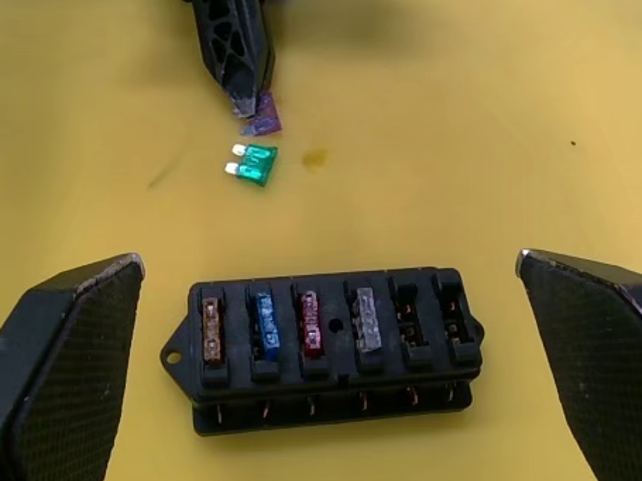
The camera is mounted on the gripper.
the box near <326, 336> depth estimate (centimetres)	17
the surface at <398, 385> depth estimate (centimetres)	18
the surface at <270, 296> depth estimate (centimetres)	17
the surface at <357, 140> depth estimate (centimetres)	24
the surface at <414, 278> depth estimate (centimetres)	19
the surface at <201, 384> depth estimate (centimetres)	16
